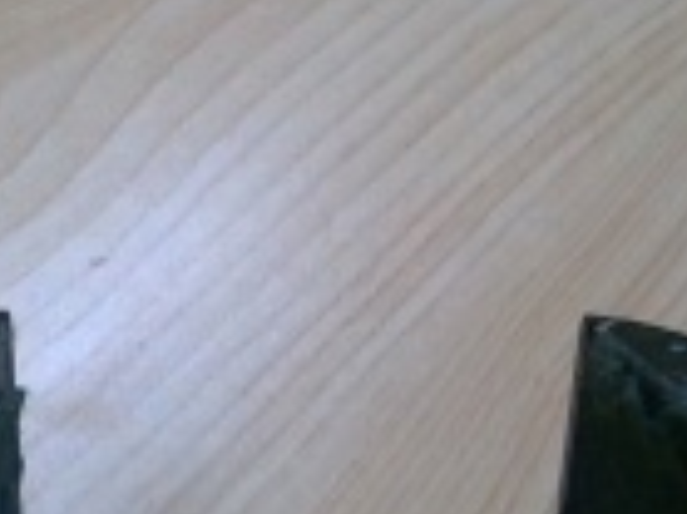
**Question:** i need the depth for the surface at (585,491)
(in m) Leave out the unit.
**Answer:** 0.098

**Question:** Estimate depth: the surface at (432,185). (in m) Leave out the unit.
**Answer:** 0.209

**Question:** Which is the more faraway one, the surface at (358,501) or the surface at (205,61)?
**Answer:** surface at (205,61)

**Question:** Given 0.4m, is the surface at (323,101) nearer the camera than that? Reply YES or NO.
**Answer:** YES

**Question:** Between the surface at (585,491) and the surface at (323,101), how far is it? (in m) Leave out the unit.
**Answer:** 0.126

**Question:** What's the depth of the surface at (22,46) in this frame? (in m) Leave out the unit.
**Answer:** 0.192

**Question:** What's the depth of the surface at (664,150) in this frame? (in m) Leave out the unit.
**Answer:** 0.238

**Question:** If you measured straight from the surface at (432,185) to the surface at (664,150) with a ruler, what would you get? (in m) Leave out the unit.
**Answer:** 0.058

